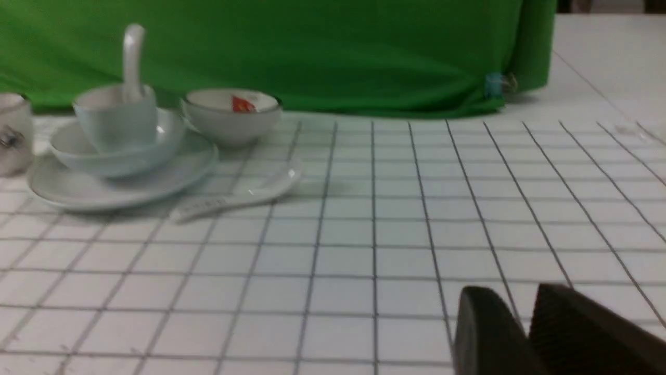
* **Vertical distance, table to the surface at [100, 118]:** 7.1cm.
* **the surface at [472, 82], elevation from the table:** 2.4cm.
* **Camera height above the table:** 23.7cm.
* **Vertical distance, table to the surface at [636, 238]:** 0.0cm.
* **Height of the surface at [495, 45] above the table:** 7.1cm.
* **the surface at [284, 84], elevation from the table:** 2.0cm.
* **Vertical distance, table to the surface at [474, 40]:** 7.9cm.
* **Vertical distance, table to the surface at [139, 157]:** 3.9cm.
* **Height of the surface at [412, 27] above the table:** 9.5cm.
